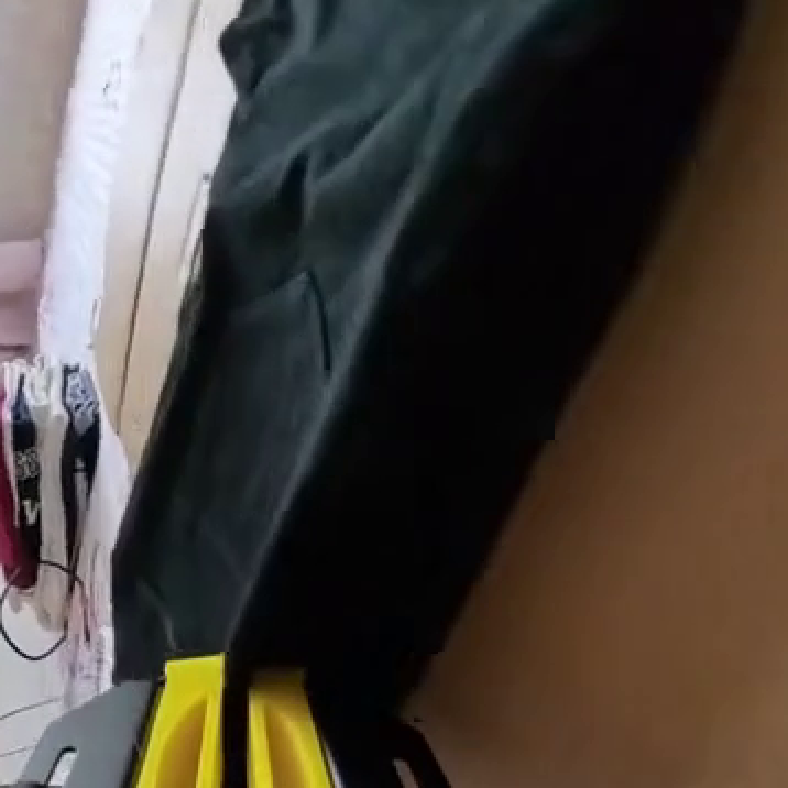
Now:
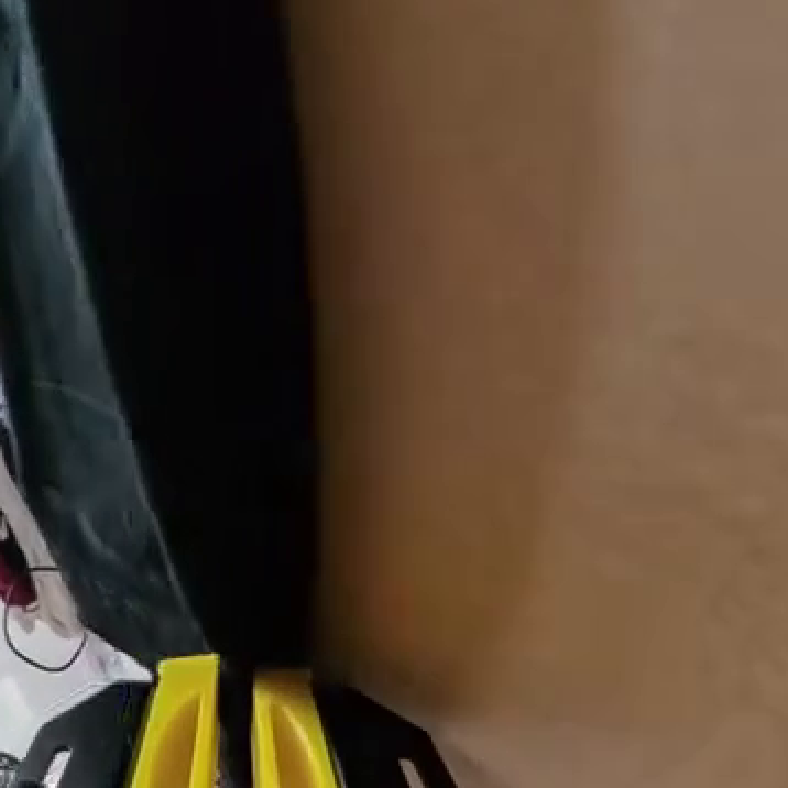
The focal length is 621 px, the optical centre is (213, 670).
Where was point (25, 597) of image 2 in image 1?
[26, 581]
